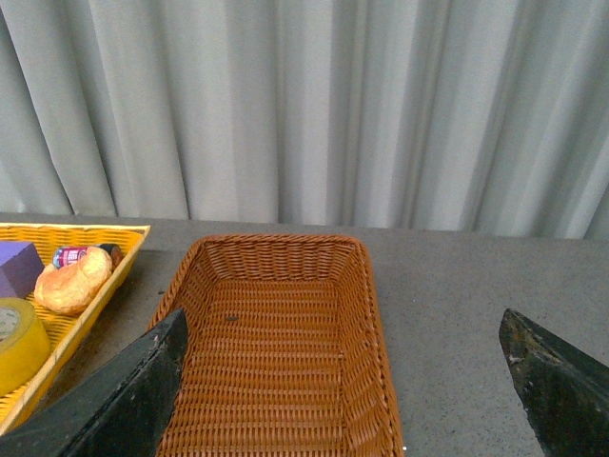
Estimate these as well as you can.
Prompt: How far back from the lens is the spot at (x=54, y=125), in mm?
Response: 610 mm.

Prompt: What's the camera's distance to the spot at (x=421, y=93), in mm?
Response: 609 mm.

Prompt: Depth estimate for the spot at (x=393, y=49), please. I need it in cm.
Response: 56.8 cm.

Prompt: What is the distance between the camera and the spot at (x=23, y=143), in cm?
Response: 64.1 cm.

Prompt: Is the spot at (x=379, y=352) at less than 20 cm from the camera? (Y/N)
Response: N.

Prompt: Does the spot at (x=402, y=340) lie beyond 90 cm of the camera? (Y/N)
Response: N.

